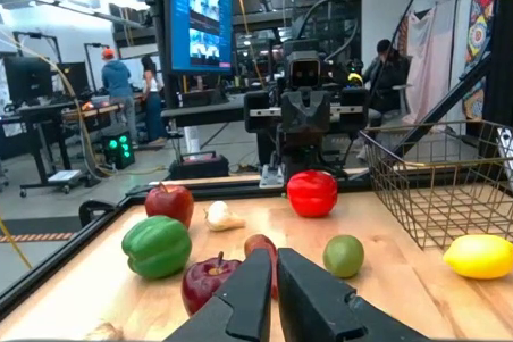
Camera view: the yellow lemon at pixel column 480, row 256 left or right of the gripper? right
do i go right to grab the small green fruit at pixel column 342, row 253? yes
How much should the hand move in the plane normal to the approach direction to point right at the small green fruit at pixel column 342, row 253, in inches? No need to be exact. right: 4 in and down: 6 in
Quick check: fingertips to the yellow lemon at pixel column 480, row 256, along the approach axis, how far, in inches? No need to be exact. 10 in
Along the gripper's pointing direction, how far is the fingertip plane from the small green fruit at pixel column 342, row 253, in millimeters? 297 mm
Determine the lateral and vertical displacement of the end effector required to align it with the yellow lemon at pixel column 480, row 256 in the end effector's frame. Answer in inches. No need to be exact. right: 10 in and down: 5 in
